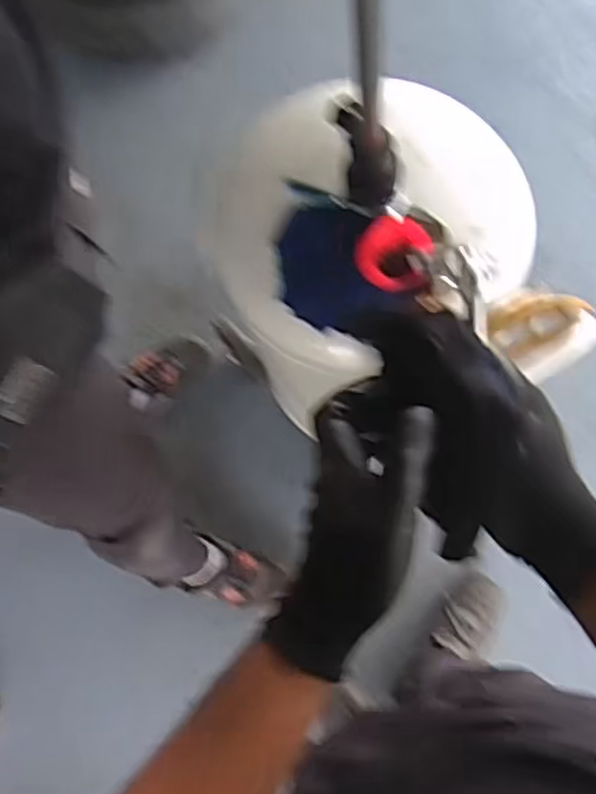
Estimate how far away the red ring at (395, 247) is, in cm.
73.2
